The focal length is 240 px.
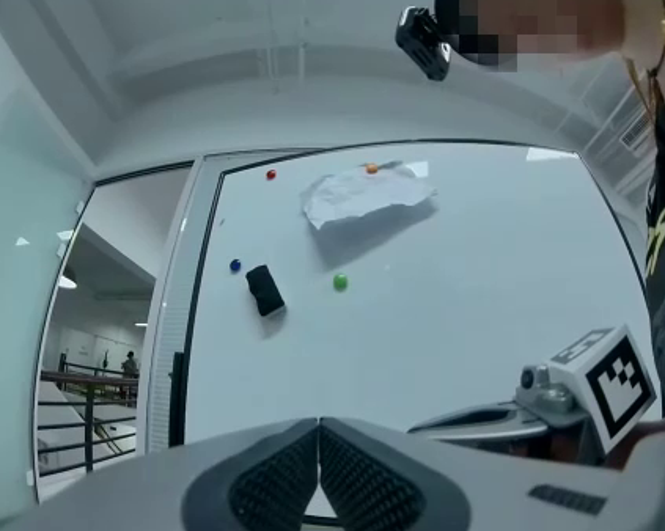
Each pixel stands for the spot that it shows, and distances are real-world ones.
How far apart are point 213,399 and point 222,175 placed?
574mm

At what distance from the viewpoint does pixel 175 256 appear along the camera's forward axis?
88.5 cm

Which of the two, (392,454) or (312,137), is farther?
(312,137)

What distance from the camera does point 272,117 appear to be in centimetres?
131.7

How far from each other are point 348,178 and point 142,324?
3735 mm

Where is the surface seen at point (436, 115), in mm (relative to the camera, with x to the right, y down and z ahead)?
(683, -1005, 1429)

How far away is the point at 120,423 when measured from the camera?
1.821 meters

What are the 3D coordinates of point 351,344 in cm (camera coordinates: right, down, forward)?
(3.3, 13.4, 38.6)

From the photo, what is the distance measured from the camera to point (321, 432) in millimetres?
87

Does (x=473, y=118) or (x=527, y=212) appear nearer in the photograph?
(x=527, y=212)

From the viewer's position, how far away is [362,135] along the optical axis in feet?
4.168

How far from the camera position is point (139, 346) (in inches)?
104.75

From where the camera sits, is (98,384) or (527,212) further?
(98,384)

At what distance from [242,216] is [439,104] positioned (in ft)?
5.556

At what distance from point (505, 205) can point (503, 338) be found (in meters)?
0.282

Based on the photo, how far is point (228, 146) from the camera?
1.186 meters

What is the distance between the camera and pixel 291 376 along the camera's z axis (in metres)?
0.377

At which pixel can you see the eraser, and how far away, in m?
(264, 289), 0.431 m
